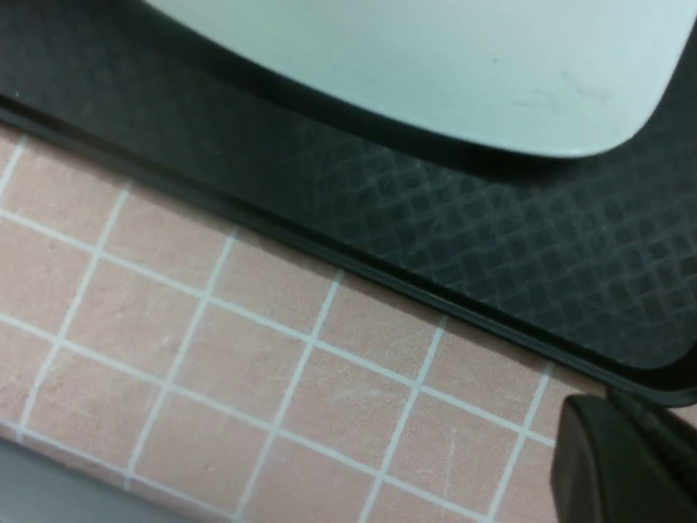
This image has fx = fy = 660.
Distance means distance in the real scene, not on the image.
Point (153, 489) to point (234, 255), how far?
Around 10.2 cm
Let me know whether point (234, 255) is farther from the camera than 10 cm. (Y/N)
Y
Under 20 cm from the camera, point (153, 489)? (Y/N)
N
Is point (392, 460) less than 59 cm from the camera? (Y/N)
Y
Range to point (118, 348)?
Around 27.8 cm
how far away is point (586, 477) from the camera in this shot
Around 8.4 cm
